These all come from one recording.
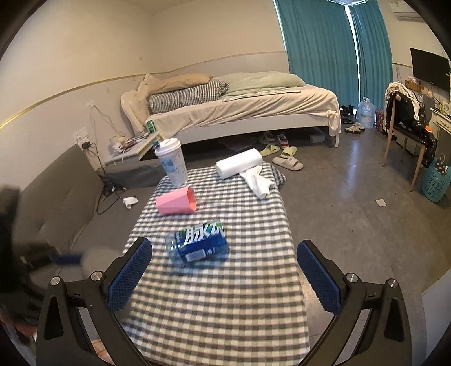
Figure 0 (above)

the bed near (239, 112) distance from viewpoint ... 57.9 inches
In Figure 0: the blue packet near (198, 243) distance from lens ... 11.2 inches
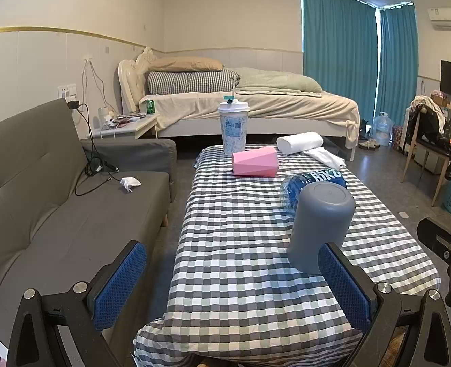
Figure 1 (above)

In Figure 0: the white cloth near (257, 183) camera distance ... 17.3 inches
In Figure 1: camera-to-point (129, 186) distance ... 31.8 inches
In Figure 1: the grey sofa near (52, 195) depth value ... 26.2 inches
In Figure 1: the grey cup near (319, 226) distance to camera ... 7.8 inches
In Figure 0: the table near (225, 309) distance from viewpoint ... 9.2 inches
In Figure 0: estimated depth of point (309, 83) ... 96.9 inches
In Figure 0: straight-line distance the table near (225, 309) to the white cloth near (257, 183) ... 12.1 inches
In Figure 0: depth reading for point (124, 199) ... 34.1 inches
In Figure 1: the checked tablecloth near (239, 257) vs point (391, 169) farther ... point (391, 169)
